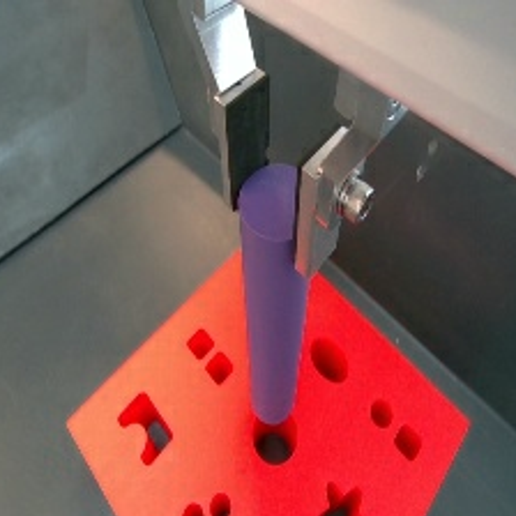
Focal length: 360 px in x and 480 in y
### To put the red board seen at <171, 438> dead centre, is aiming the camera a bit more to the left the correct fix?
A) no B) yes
B)

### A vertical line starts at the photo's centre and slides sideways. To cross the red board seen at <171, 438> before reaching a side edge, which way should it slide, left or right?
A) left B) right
A)

